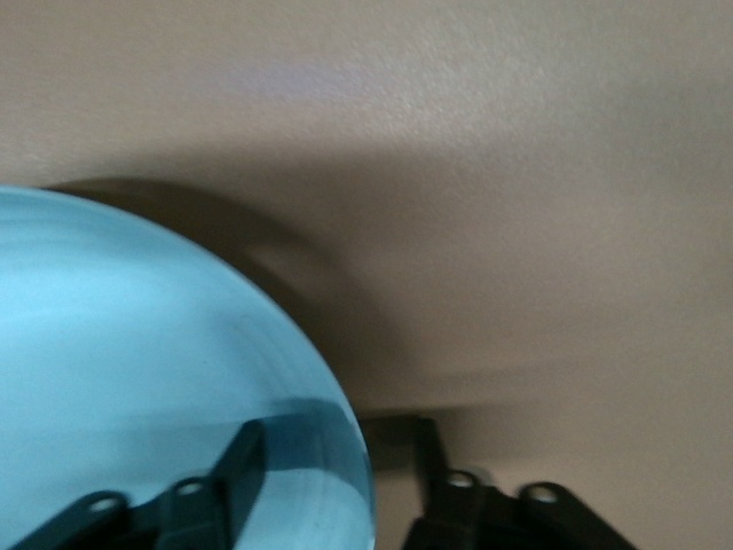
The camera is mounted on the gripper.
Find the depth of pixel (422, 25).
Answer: Estimated at 0.122 m.
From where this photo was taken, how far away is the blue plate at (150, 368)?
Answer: 0.147 m or so.
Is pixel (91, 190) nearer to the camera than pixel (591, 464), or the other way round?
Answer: Pixel (91, 190) is nearer.
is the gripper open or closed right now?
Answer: the gripper is open, with a gap between its two fingers.
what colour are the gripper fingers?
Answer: they're black
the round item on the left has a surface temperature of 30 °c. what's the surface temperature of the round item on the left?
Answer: its surface temperature is 30 °c.
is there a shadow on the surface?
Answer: yes, there is
